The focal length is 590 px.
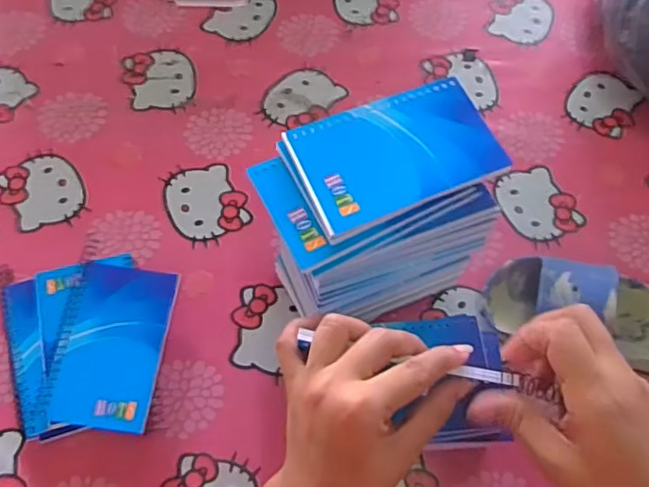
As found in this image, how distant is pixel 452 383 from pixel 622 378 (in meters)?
0.089

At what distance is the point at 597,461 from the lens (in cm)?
29.7

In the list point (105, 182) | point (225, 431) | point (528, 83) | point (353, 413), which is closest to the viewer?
point (353, 413)

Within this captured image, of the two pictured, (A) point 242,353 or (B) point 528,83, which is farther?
(B) point 528,83

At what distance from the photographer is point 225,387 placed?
1.609 feet

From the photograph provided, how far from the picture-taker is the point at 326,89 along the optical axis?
624 mm

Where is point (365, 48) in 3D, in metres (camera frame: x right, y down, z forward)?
(0.045, -0.214, 0.650)

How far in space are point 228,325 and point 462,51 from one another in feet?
1.285

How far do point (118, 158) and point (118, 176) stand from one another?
0.020 m

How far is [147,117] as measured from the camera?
0.600 metres

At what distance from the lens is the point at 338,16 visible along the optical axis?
66.8 centimetres

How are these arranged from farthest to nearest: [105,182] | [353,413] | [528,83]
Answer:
1. [528,83]
2. [105,182]
3. [353,413]

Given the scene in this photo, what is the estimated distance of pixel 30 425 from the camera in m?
0.454

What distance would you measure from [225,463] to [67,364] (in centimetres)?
14.7

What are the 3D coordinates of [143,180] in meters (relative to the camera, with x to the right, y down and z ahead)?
(-0.175, -0.061, 0.569)

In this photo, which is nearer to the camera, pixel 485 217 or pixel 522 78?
pixel 485 217

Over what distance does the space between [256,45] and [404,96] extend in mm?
292

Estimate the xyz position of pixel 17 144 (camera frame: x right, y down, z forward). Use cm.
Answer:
(-30.4, -9.8, 58.5)

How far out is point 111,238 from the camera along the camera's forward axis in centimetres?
54.0

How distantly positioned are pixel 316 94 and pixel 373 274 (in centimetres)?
27.6

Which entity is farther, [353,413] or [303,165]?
[303,165]

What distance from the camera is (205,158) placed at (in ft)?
1.905

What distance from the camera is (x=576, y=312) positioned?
0.320 meters
